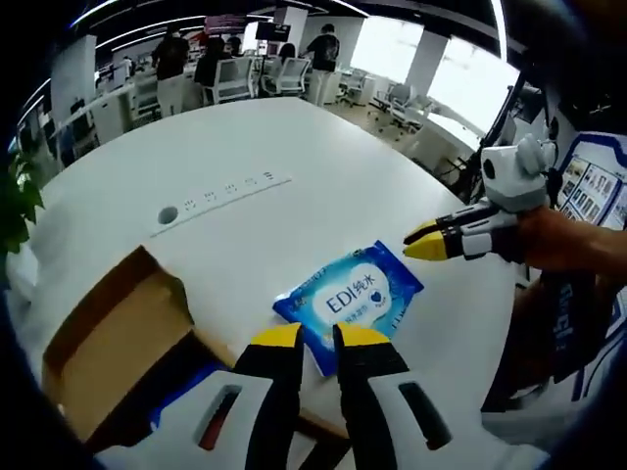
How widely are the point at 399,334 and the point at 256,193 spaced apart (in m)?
0.335

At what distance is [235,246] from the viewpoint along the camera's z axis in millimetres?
287

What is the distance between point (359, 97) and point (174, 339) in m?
4.928

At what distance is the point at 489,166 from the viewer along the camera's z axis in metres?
0.159

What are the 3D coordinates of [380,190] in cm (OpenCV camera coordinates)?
(13.9, -10.0, 46.1)

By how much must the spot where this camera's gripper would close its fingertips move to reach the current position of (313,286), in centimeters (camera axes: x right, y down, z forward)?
(-0.7, 1.2, 11.4)

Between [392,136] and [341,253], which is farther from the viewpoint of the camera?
[392,136]

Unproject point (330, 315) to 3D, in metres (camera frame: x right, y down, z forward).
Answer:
(0.011, 0.092, 0.219)

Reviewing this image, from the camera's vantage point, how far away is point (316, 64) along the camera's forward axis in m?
2.403

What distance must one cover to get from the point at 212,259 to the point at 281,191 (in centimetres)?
18.6

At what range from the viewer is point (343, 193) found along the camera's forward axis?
0.420m

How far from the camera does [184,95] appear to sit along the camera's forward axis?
170.8cm

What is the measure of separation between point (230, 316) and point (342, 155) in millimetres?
474

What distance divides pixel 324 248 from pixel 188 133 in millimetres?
541

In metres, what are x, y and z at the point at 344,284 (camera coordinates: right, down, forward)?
(0.029, 0.063, 0.249)

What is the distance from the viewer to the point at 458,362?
227 mm

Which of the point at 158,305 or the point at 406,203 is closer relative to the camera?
the point at 158,305

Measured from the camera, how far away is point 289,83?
239.4 cm

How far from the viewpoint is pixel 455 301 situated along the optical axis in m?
0.304

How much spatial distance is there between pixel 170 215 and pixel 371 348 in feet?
1.178

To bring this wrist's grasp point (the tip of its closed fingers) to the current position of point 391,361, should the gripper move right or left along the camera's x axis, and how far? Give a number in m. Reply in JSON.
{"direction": "right", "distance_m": 0.033}

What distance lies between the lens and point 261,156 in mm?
451

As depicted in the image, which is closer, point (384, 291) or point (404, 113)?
point (384, 291)

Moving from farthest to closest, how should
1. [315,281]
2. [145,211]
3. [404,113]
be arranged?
[404,113] > [145,211] > [315,281]

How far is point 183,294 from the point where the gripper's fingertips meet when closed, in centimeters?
10.8

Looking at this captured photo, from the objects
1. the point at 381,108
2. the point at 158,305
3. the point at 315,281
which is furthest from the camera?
the point at 381,108

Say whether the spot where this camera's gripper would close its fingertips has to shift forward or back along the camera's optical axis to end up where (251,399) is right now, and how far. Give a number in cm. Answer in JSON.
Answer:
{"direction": "back", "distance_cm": 7.9}
